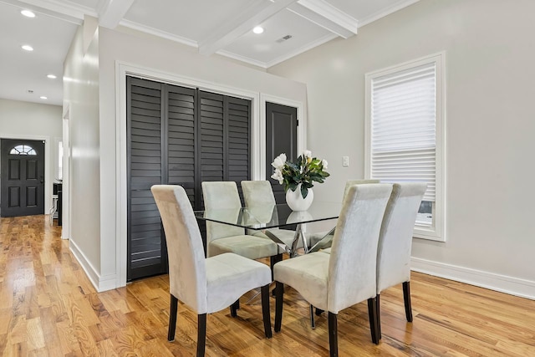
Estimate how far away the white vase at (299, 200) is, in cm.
261.9
